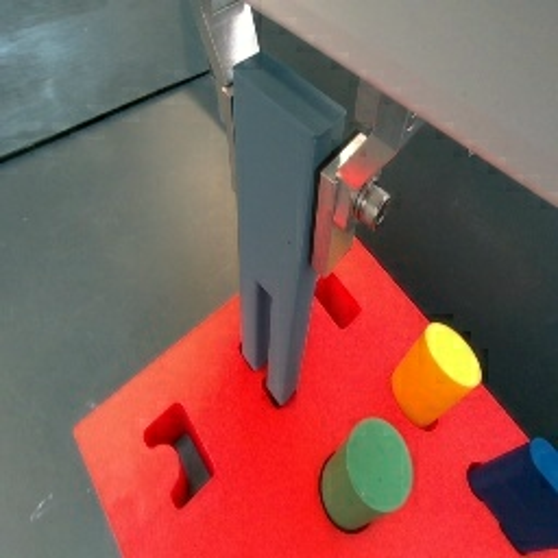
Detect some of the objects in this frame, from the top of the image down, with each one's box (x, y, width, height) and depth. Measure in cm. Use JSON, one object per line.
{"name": "red board with holes", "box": [74, 244, 451, 314], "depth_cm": 24.1}
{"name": "yellow cylinder", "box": [392, 323, 90, 104], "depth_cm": 19.0}
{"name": "green cylinder", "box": [320, 418, 92, 114], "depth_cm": 15.9}

